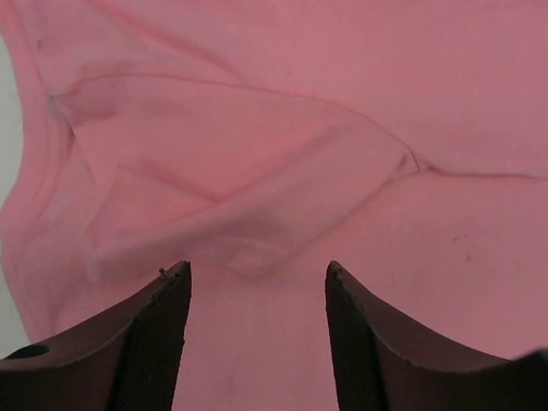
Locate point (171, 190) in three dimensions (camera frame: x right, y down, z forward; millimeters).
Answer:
(-57, -8, 237)

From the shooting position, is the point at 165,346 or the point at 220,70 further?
the point at 220,70

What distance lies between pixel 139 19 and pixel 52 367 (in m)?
0.224

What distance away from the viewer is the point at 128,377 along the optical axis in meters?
0.085

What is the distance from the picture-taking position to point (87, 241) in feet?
0.777

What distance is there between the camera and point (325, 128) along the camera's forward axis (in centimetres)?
23.7

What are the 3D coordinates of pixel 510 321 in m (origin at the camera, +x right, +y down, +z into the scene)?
(0.136, 0.066, 0.238)

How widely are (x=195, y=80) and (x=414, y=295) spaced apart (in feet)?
0.566

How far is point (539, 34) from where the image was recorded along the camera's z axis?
238 mm

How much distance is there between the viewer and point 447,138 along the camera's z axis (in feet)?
0.774

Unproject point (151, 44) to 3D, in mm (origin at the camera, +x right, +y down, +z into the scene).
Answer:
(-68, -90, 240)

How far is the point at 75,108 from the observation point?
0.782 ft

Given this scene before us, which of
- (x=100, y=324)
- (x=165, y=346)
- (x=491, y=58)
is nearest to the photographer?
(x=100, y=324)

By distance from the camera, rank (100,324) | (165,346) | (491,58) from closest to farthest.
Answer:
(100,324)
(165,346)
(491,58)

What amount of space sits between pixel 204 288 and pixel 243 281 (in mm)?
22

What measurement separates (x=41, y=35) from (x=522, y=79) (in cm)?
26.9

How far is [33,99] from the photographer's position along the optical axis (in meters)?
0.239

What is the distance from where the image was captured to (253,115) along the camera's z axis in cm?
23.8

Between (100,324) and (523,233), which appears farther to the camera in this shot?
(523,233)

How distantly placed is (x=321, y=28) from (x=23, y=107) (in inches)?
6.79

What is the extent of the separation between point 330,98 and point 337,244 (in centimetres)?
8.1

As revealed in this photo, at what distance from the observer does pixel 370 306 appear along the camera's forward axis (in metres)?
0.106

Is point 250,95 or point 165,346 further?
point 250,95
